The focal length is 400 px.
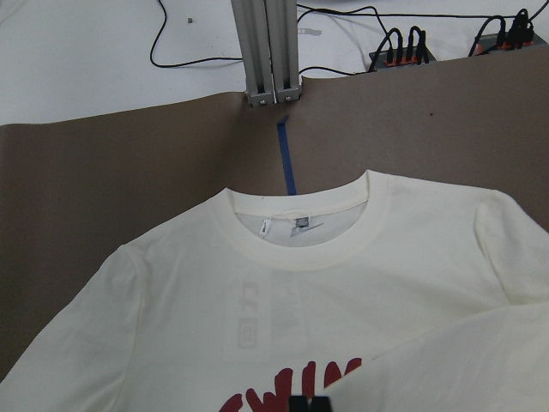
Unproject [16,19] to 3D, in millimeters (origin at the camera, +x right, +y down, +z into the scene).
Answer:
(-504, -361, 768)

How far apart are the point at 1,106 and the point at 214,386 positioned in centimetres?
61.8

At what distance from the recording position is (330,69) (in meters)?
0.657

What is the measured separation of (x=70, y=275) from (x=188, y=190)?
0.159m

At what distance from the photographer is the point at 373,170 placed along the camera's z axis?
462 millimetres

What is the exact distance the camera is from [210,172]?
1.563ft

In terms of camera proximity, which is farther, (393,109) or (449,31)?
(449,31)

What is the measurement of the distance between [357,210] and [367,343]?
141 millimetres

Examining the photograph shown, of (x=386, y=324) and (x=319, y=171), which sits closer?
(x=386, y=324)

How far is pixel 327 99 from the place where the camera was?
0.506 metres

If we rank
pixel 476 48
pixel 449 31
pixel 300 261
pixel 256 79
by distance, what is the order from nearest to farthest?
pixel 300 261 → pixel 256 79 → pixel 476 48 → pixel 449 31

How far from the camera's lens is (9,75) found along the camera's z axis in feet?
2.327

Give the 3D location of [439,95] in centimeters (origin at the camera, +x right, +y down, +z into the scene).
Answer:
(20.5, -13.6, 49.6)

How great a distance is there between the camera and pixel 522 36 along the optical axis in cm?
59.1

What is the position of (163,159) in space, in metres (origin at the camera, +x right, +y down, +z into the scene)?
(-0.138, -0.056, 0.488)

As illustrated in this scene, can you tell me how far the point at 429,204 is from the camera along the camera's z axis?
0.439 metres

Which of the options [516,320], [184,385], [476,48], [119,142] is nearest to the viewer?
[516,320]

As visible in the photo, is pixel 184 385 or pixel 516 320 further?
pixel 184 385

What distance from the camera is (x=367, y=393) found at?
0.693 ft

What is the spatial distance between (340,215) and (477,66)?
276 millimetres

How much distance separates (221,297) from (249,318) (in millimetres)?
37

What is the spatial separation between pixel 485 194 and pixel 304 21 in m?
0.451

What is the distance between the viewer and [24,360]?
1.317ft
